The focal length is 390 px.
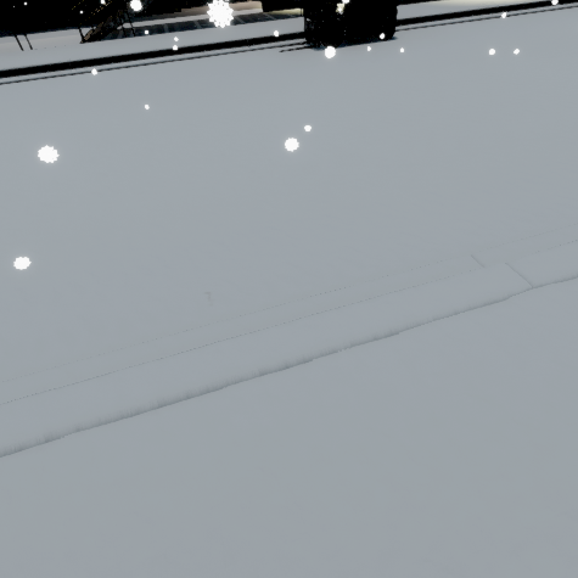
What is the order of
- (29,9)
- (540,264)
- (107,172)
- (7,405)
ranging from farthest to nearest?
(29,9) > (107,172) > (540,264) > (7,405)

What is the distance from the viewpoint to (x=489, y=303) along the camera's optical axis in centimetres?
284

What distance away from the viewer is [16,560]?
2021 mm

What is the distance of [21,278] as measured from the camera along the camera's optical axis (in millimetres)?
4045

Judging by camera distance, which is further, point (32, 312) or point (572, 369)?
point (32, 312)

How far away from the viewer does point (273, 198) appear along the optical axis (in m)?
4.73

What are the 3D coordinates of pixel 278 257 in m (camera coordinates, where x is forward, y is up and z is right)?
(3.90, 0.33, -0.10)

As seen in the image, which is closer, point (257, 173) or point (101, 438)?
point (101, 438)

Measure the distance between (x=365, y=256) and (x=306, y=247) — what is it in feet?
2.02

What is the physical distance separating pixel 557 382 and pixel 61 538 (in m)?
2.82

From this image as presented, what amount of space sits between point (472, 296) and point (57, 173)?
19.3 ft

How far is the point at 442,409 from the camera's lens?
7.57ft

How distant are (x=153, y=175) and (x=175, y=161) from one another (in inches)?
18.9

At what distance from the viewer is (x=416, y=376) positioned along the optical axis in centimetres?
247

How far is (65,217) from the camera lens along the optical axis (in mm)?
4864

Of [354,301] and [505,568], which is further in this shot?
[354,301]

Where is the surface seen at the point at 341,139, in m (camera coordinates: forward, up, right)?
(5.87, 2.35, 0.83)

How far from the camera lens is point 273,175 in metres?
5.18

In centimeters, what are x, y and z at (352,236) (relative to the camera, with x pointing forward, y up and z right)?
(401, 56, 67)

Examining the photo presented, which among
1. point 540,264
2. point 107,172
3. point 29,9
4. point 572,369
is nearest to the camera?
point 572,369

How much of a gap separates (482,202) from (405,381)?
279 cm

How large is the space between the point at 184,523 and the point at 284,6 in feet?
53.3

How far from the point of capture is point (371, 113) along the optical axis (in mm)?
6581
